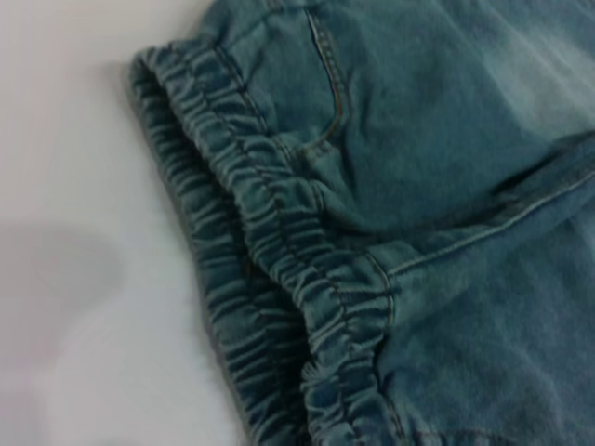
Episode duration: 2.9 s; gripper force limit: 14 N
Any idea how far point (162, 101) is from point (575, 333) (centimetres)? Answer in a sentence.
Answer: A straight line from point (162, 101) to point (575, 333) would be 25.4 centimetres long.
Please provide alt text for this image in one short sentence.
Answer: Blue denim with a gathered elastic waist rests on a white surface.
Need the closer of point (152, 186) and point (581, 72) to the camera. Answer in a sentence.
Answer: Out of point (152, 186) and point (581, 72), closest to the camera is point (152, 186).
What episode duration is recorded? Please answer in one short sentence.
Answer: The recorded episode duration is 2.9 s.
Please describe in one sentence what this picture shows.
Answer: The picture shows a close-up of a blue denim garment with an elasticated, gathered waistband, lying on a pale surface.
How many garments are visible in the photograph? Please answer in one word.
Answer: One.
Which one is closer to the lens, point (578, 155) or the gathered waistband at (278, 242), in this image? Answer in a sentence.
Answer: Of point (578, 155) and the gathered waistband at (278, 242), the one in front from the camera's view is the gathered waistband at (278, 242).
